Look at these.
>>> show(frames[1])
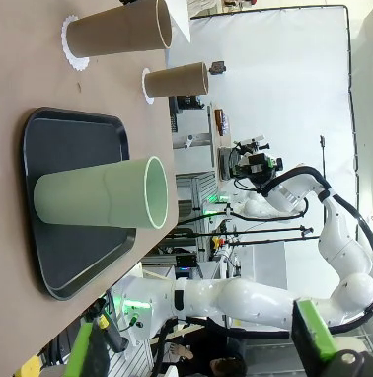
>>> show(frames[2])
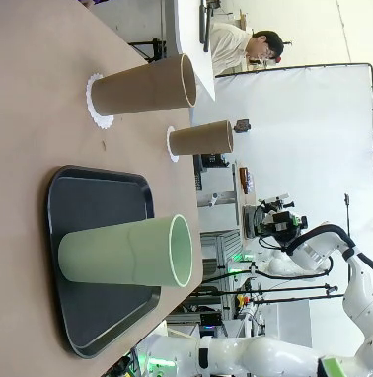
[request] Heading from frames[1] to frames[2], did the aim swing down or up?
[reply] up
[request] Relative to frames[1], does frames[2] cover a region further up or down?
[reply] up
